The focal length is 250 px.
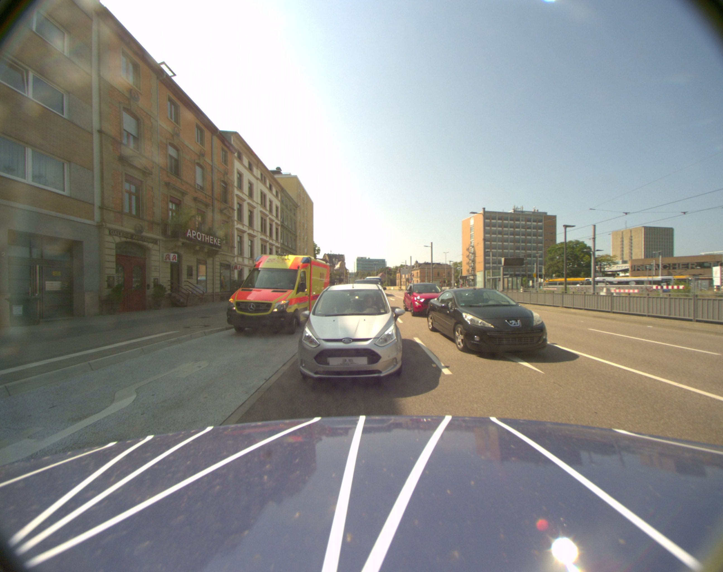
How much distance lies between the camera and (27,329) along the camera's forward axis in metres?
8.94

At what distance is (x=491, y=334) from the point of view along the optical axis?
5105 mm

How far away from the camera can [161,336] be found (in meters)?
7.43

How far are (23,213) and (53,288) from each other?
10.7 feet

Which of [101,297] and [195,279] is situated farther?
[195,279]

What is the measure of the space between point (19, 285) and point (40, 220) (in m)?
2.73

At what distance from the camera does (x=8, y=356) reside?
18.4 feet

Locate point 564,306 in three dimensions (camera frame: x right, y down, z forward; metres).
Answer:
(11.23, 0.97, 14.12)

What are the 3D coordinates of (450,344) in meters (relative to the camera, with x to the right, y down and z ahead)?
(2.38, 1.51, 6.91)

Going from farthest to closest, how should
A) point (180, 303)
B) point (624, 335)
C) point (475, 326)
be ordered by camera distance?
point (180, 303) → point (624, 335) → point (475, 326)

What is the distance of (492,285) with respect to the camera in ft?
144

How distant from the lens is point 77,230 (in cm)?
1178

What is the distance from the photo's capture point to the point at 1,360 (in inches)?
213

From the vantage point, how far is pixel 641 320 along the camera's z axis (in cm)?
1004

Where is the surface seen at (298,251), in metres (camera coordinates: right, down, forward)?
(-12.46, -7.11, 48.94)

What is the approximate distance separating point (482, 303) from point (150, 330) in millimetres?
11199

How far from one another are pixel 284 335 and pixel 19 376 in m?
5.23

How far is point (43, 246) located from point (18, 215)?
5.31 feet

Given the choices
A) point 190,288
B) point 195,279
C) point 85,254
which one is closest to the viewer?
point 85,254

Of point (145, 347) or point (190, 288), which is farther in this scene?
point (190, 288)

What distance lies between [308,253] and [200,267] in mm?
36908

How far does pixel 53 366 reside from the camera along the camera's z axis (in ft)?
15.5

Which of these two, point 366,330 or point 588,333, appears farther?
point 588,333
